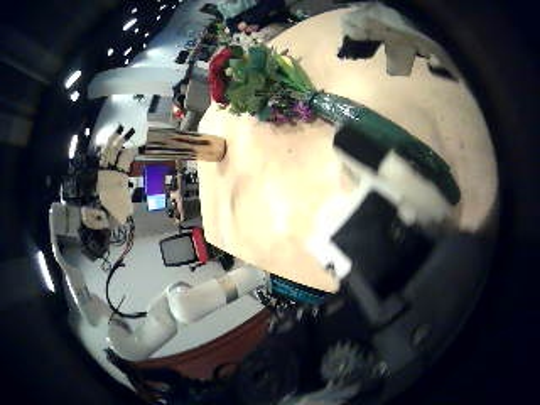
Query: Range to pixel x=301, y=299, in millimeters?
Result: 323
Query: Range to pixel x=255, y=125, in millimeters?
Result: 356
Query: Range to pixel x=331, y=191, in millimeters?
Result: 220
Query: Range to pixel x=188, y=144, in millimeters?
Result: 356
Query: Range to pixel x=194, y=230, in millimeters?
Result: 1542
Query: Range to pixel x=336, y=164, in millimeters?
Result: 210
